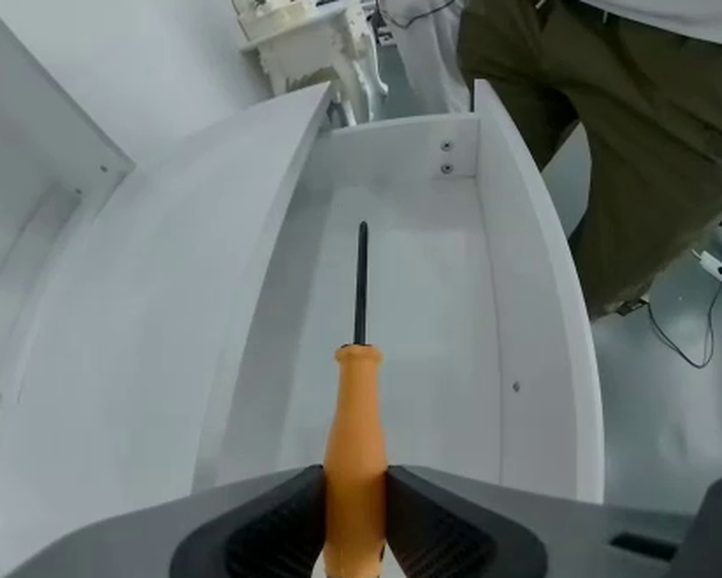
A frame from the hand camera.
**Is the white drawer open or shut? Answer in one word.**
Open

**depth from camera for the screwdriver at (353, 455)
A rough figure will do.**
9 cm

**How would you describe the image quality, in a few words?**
Evenly lit but slightly soft.

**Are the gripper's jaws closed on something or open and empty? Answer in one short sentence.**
The jaws are closed on an orange handle.

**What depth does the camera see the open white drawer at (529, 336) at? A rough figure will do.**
15 cm

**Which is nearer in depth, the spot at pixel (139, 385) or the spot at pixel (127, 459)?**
the spot at pixel (127, 459)

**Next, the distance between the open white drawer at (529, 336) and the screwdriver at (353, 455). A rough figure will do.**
13 cm

